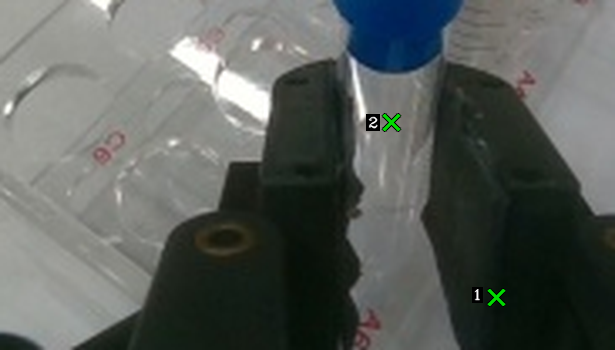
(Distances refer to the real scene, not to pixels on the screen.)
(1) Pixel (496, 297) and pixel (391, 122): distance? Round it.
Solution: 2 cm
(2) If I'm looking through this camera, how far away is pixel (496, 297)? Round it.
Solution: 8 cm
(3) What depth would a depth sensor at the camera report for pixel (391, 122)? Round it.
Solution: 8 cm
